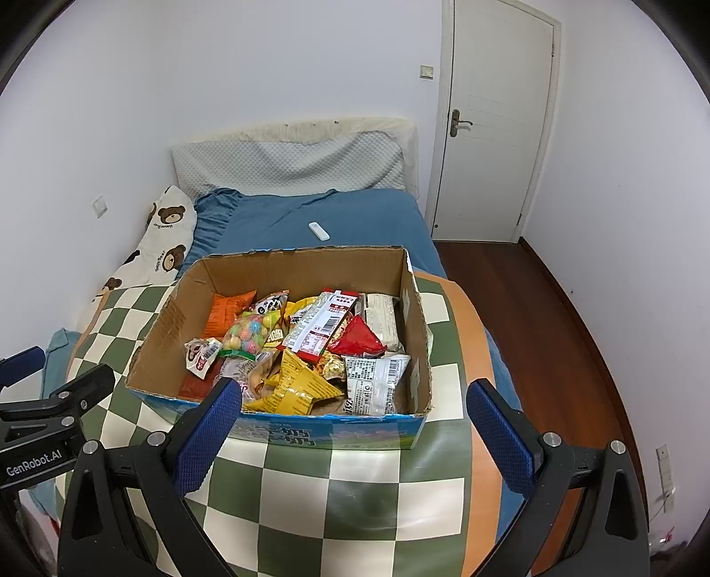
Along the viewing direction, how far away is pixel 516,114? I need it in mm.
It's about 1391 millimeters away.

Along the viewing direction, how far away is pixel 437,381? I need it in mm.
It's about 324 millimeters away.

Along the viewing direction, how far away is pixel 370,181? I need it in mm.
It's about 1615 millimeters away.

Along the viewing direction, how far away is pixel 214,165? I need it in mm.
It's about 1475 millimeters away.

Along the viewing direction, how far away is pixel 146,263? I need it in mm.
It's about 1078 millimeters away.

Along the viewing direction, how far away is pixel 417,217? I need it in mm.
It's about 1350 millimeters away.

